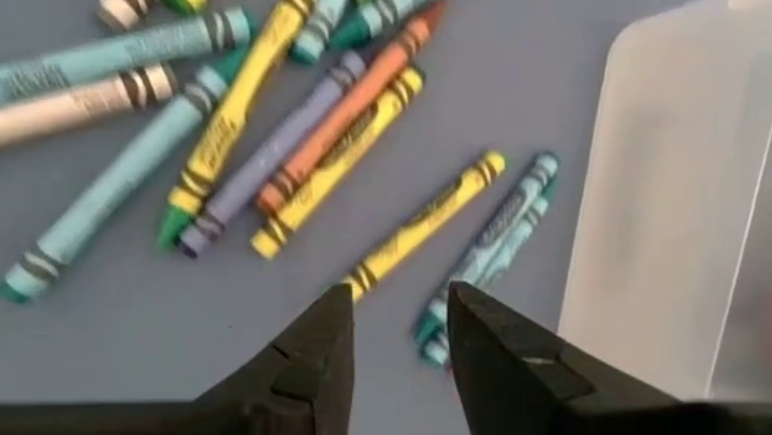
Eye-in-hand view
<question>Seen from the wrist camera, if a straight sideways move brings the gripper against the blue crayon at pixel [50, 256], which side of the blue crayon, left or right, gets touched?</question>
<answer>right</answer>
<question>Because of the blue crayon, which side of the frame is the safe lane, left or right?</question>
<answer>right</answer>
